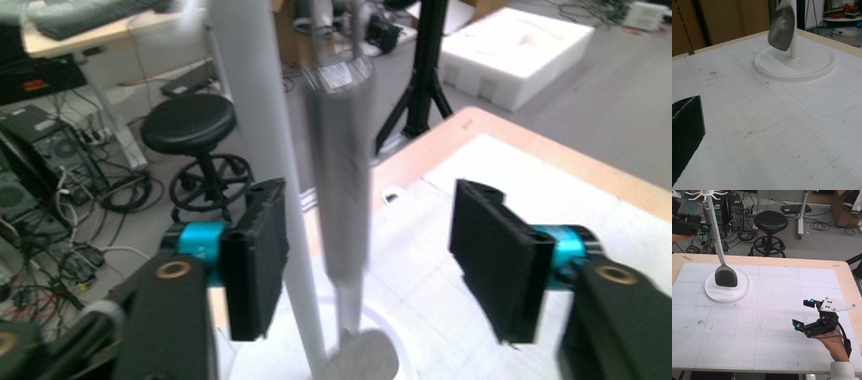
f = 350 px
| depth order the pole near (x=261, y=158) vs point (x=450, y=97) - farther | Point (x=450, y=97) |
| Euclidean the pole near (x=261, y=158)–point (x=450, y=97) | 1989 mm |
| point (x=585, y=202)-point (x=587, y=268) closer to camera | Point (x=587, y=268) |
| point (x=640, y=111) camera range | 1763 mm |
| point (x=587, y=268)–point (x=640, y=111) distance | 2307 mm |
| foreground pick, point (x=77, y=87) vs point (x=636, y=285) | Point (x=636, y=285) |
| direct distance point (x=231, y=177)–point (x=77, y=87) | 1460 mm |
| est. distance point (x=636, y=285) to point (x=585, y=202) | 615 mm |
